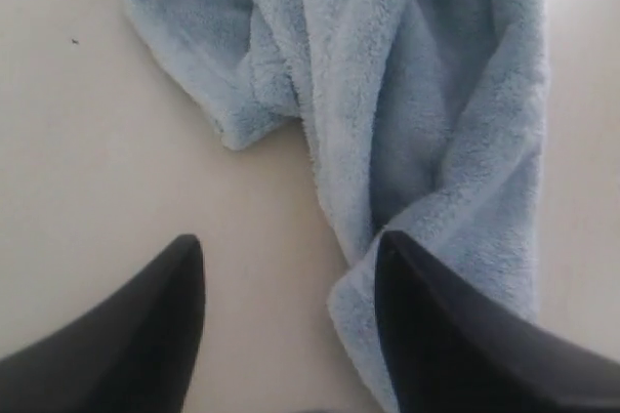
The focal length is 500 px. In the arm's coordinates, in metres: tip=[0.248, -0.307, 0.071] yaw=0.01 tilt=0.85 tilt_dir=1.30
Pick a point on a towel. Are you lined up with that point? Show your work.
Towel: pixel (400, 43)
Going straight down, the gripper lands at: (226, 333)
Offset right in the image ≈ 0.053 m
Offset up in the image ≈ 0.106 m
Image right, in the arm's axes = (cos(yaw), sin(yaw)) = (cos(0.01), sin(0.01)) = (1.000, 0.010)
Image up, in the arm's axes = (-sin(yaw), cos(yaw)) = (-0.010, 1.000)
Move = offset right × image right + offset up × image up = 0.053 × (1.000, 0.010) + 0.106 × (-0.010, 1.000) = (0.052, 0.107) m
Target = tip + move = (0.248, -0.307) + (0.052, 0.107) = (0.300, -0.200) m
Length of the move = √(0.052² + 0.107²) = 0.119 m
Lined up (within 0.02 m)? 0.119 ≥ 0.02, so no
